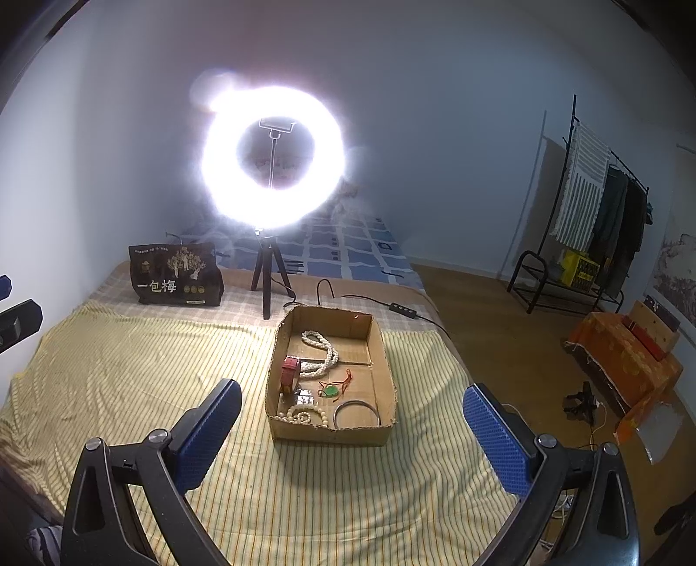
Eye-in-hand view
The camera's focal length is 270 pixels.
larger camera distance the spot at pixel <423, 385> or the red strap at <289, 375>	the spot at pixel <423, 385>
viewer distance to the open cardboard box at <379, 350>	47 cm
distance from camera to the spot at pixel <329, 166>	47 cm
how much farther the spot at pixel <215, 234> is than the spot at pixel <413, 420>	63 cm
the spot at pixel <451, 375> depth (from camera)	49 cm
